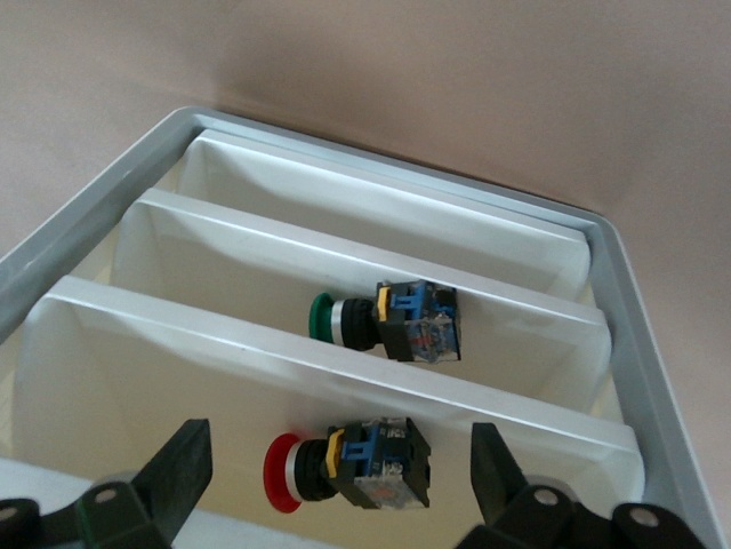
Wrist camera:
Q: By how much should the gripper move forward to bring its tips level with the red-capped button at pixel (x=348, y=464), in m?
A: 0.04 m.
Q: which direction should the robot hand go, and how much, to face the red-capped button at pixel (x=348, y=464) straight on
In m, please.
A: Right by 0.00 m, down by 0.03 m.
